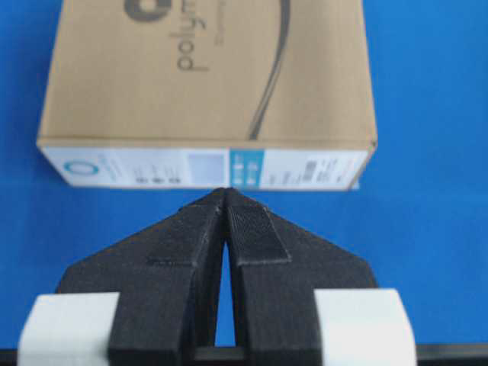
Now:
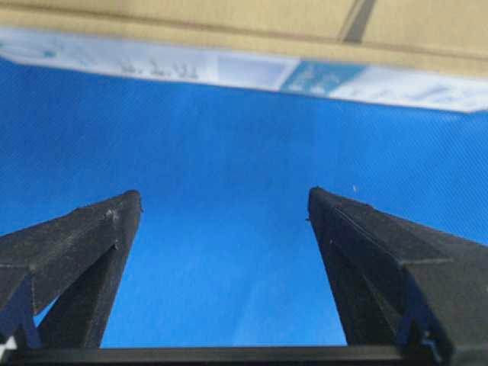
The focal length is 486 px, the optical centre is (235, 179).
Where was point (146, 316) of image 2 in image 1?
hidden
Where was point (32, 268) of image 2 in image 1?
on the gripper
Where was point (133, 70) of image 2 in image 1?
[142, 180]
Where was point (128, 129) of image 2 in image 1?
[141, 221]
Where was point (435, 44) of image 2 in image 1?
[293, 136]
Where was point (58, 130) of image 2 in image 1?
[98, 225]
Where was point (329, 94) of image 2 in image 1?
[259, 185]
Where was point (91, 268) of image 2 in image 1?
on the gripper
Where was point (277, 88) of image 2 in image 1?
[228, 184]
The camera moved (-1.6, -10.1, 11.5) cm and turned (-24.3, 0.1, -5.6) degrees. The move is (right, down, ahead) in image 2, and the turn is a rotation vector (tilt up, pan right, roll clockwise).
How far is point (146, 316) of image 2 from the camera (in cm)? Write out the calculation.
Same point in image 1: hidden, so can't triangulate
Depth ≈ 21.7 cm
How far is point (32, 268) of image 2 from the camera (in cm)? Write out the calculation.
Same point in image 1: it moves with the camera, so can't triangulate
Depth ≈ 9.2 cm
